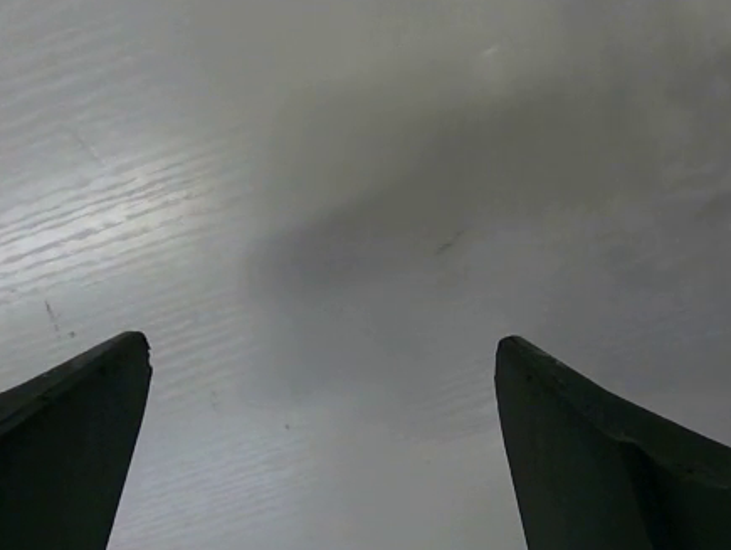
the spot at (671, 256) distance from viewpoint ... 196 mm
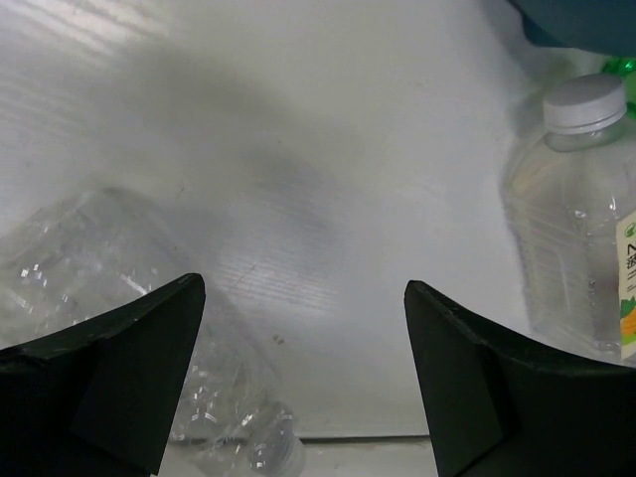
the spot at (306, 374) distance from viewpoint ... 275 mm
